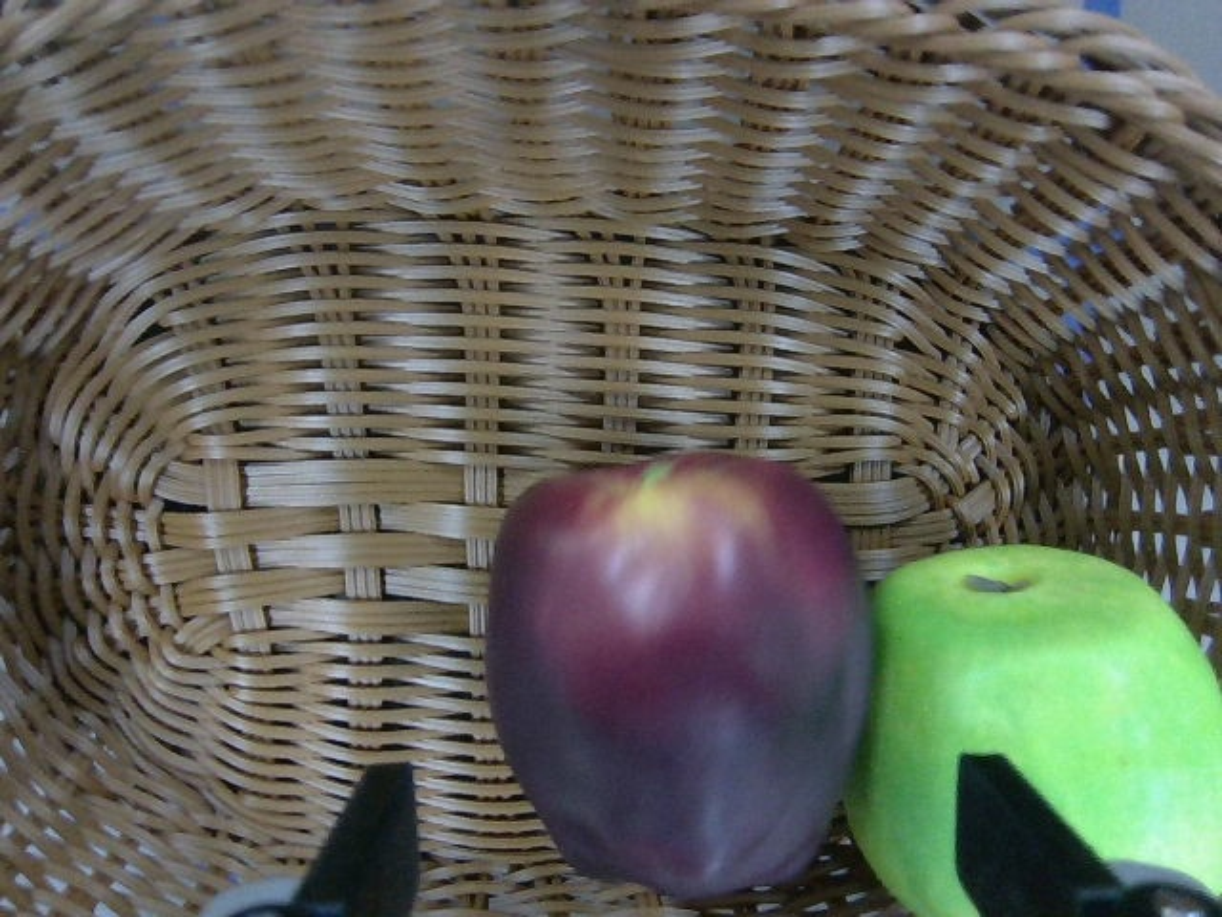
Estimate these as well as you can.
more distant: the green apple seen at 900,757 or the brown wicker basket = The brown wicker basket.
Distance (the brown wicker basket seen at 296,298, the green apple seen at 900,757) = 171 mm.
